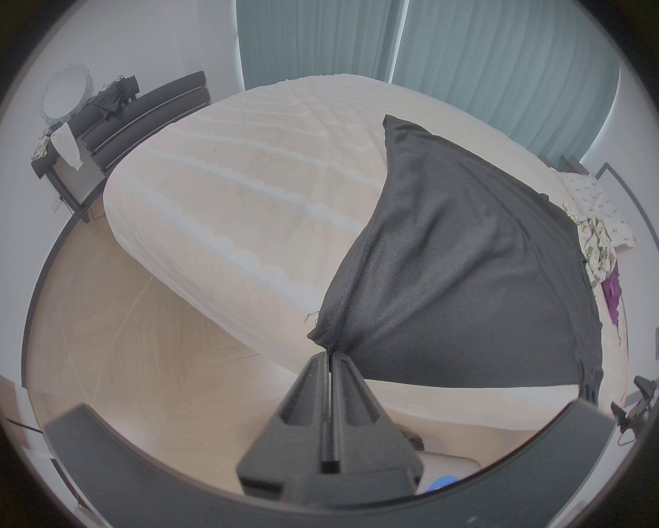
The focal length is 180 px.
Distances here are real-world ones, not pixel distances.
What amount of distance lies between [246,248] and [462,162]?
1.148ft

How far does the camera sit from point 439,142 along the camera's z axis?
25.5 centimetres

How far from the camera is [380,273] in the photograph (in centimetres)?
12.4

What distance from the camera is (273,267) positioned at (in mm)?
136

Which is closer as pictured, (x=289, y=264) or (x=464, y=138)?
(x=289, y=264)

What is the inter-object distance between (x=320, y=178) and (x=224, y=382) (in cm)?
57.9

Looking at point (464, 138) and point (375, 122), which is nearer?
point (375, 122)

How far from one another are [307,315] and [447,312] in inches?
4.22

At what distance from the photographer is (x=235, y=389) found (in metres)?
0.412

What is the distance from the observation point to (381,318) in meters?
0.114

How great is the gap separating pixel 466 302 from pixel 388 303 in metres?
0.074

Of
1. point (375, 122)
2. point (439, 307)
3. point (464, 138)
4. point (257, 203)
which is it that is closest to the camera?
point (439, 307)

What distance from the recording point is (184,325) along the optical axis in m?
0.480

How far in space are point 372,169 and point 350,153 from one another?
4.5 centimetres

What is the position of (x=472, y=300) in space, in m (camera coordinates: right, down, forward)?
(0.122, 0.031, 0.124)

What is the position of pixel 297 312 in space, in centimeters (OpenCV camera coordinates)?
(-2.3, 3.6, 12.6)

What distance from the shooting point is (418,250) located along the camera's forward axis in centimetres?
13.6

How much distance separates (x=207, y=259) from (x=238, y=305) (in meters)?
0.051

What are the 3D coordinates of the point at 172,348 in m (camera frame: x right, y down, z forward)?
(-0.512, 0.278, 0.435)

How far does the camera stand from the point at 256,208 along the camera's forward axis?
6.38 inches

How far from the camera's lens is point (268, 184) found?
7.07 inches

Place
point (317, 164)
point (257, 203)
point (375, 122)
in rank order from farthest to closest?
point (375, 122), point (317, 164), point (257, 203)
